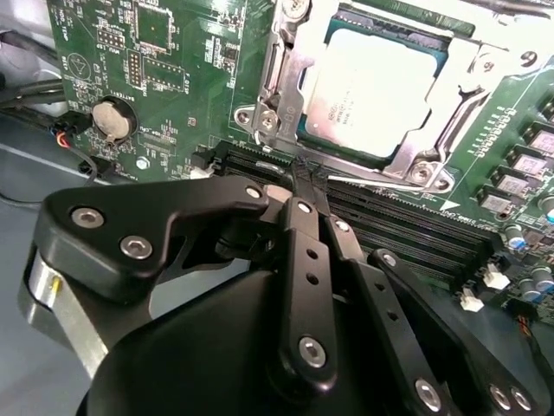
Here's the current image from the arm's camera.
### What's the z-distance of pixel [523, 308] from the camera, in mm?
Roughly 182 millimetres.

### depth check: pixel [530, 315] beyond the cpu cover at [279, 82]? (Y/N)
Y

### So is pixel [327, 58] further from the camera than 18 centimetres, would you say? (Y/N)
N

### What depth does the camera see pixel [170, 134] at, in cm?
17.5 centimetres.

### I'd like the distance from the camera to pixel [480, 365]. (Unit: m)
About 0.083 metres from the camera.

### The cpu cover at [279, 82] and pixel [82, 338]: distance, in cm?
I'd say 11.1 centimetres.

